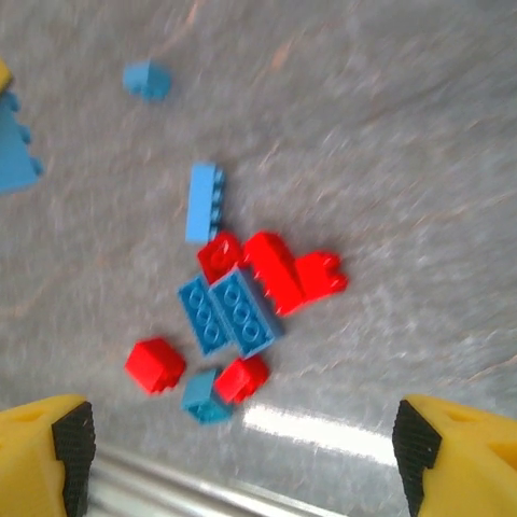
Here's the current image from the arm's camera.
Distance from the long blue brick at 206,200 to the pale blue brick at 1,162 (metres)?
~0.172 metres
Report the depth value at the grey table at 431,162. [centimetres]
~28.6 centimetres
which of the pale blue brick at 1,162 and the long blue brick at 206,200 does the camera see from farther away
the long blue brick
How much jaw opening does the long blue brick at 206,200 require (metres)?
~0.029 metres
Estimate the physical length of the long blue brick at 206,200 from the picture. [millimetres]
~65 millimetres
